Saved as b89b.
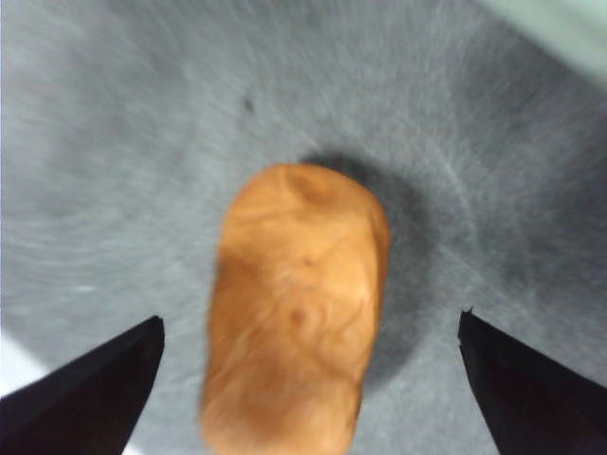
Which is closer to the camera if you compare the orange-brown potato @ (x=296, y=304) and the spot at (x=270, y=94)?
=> Comparing the orange-brown potato @ (x=296, y=304) and the spot at (x=270, y=94), the smaller distance from the camera belongs to the orange-brown potato @ (x=296, y=304).
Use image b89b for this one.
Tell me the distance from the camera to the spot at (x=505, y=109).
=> The camera sees the spot at (x=505, y=109) at a depth of 14 centimetres.
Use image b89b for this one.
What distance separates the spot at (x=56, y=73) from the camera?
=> The spot at (x=56, y=73) appears at a camera distance of 17 centimetres.
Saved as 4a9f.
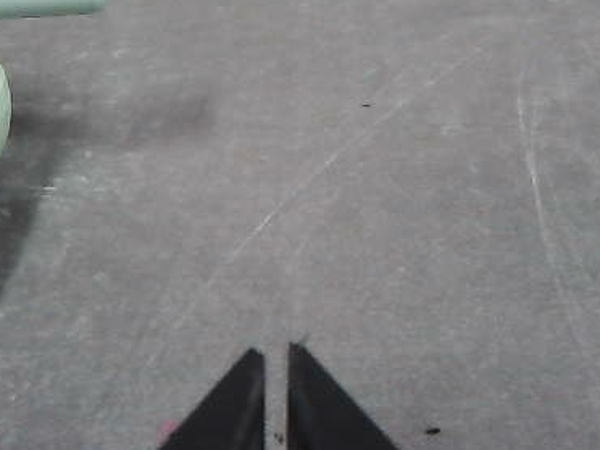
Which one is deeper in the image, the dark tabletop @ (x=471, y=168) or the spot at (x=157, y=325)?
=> Of the pair the spot at (x=157, y=325) and the dark tabletop @ (x=471, y=168), the one farther out is the dark tabletop @ (x=471, y=168).
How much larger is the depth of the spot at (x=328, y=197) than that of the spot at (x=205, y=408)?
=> The distance from the camera to the spot at (x=328, y=197) exceeds that to the spot at (x=205, y=408) by 28 centimetres.
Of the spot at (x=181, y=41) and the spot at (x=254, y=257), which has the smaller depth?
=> Comparing the spot at (x=181, y=41) and the spot at (x=254, y=257), the smaller distance from the camera belongs to the spot at (x=254, y=257).
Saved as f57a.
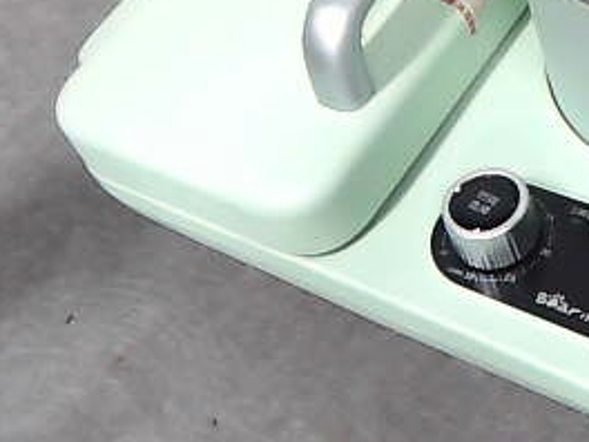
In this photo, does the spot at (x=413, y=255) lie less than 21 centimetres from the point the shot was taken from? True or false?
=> False
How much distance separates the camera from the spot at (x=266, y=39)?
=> The spot at (x=266, y=39) has a depth from the camera of 45 centimetres.
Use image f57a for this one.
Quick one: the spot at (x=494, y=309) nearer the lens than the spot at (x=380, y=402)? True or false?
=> True
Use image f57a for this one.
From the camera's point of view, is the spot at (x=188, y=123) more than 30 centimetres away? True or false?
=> True
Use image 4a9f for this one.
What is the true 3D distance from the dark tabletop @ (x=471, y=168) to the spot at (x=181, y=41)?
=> The estimated distance from the spot at (x=181, y=41) to the dark tabletop @ (x=471, y=168) is 26 centimetres.
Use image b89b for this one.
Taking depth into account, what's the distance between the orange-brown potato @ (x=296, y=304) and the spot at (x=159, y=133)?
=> The orange-brown potato @ (x=296, y=304) and the spot at (x=159, y=133) are 9 centimetres apart.
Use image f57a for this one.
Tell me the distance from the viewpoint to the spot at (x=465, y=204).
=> The z-distance from the camera to the spot at (x=465, y=204) is 37 centimetres.
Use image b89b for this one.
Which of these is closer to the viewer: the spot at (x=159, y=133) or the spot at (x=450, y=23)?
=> Between the spot at (x=159, y=133) and the spot at (x=450, y=23), the one more in the foreground is the spot at (x=450, y=23).
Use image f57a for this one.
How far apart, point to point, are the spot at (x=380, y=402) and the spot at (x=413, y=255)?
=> The vector from the spot at (x=380, y=402) to the spot at (x=413, y=255) has a length of 7 centimetres.
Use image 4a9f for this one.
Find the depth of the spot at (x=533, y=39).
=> Relative to the camera, the spot at (x=533, y=39) sits at a depth of 55 centimetres.
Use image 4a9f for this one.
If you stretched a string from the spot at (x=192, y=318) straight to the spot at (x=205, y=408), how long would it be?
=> The segment joining the spot at (x=192, y=318) and the spot at (x=205, y=408) has a length of 21 centimetres.
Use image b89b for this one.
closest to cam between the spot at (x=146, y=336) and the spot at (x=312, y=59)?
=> Between the spot at (x=146, y=336) and the spot at (x=312, y=59), the lens is nearest to the spot at (x=146, y=336).
